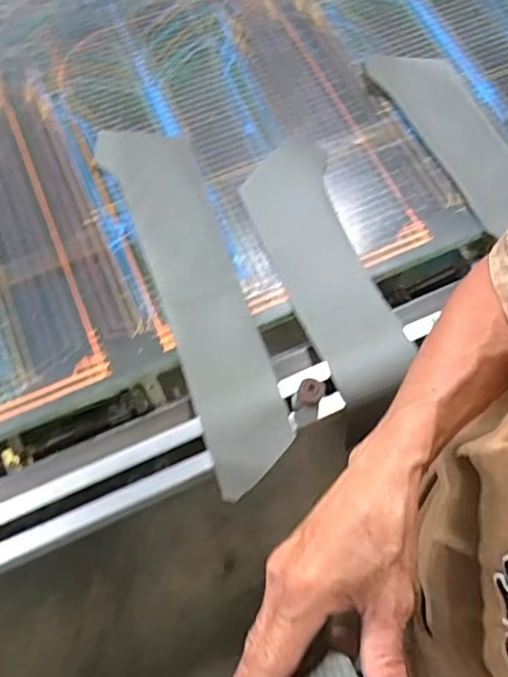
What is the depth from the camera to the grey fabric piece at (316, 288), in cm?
59.6
